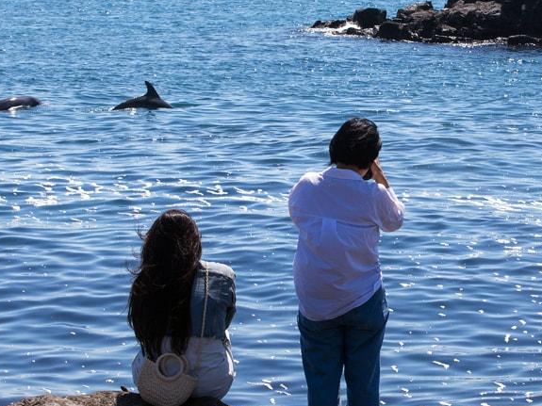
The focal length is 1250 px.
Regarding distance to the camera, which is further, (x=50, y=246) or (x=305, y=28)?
(x=305, y=28)

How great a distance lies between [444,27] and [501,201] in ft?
101

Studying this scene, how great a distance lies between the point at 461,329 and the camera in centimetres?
1294

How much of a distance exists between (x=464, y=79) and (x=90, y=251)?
22447 mm

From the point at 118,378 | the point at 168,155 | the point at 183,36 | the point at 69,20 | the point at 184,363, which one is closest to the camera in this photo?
the point at 184,363

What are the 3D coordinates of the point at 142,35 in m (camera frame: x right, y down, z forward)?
(-5.65, -7.40, 55.45)

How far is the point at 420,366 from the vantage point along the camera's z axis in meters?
11.8

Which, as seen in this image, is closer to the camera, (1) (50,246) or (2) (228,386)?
(2) (228,386)

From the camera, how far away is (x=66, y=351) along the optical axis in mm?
12261

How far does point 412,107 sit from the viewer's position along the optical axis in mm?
30535

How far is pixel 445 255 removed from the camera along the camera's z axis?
51.6 feet

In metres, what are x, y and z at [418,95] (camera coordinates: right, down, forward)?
(3.91, -2.84, 32.96)

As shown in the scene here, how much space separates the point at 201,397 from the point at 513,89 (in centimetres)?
2838

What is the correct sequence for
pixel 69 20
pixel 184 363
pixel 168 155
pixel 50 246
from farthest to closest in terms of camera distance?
pixel 69 20 > pixel 168 155 > pixel 50 246 > pixel 184 363

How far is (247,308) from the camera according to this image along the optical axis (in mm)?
13684

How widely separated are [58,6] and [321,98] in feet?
156

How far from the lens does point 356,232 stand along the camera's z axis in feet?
23.2

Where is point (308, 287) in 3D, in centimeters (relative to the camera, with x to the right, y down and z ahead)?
(21, 48, 712)

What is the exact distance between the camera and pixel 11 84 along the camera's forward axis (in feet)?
120

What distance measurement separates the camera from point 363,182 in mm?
7021

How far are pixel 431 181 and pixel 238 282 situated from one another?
6.93 metres

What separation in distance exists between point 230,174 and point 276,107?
9.42 metres
